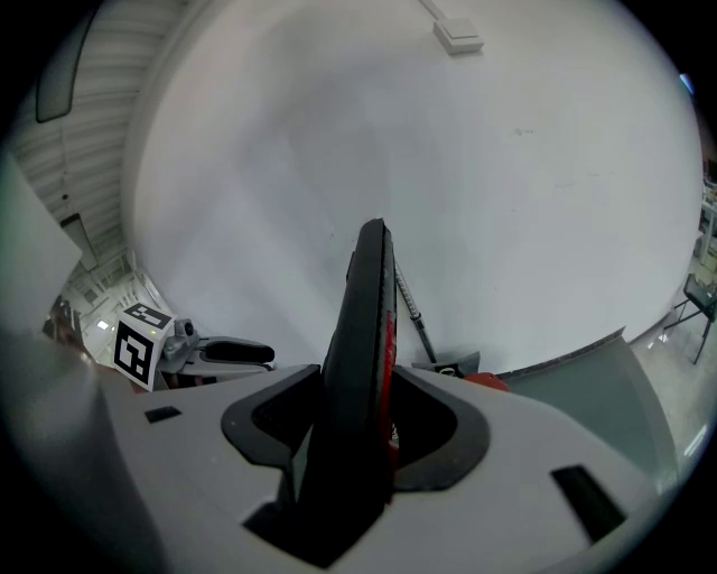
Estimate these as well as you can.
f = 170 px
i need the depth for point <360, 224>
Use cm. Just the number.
47.9

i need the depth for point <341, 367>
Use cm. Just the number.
8.2

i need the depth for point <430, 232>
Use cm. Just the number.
44.3

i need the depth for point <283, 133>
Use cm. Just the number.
36.6

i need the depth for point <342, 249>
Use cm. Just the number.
53.5

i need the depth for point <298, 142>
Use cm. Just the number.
37.7

